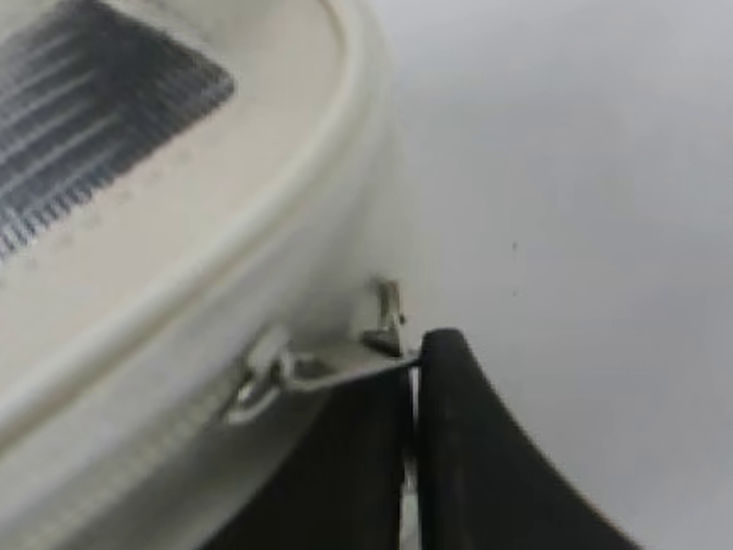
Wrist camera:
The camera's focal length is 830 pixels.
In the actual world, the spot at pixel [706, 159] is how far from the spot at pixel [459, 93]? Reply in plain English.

The vector from the spot at pixel [706, 159] to the spot at pixel [459, 93] has a length of 72 millimetres.

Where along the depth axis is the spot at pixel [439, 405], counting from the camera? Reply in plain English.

The spot at pixel [439, 405] is at a depth of 96 millimetres.

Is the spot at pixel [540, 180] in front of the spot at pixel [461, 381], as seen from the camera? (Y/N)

N.

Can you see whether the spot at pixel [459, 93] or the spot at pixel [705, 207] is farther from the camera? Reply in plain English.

Comparing how far the spot at pixel [459, 93] and the spot at pixel [705, 207] are from the camera, the farther is the spot at pixel [459, 93].

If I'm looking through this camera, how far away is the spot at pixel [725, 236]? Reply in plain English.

Looking through the camera, the spot at pixel [725, 236] is about 206 millimetres away.

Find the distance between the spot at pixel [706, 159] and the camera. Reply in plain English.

The estimated depth of the spot at pixel [706, 159] from the camera is 215 millimetres.

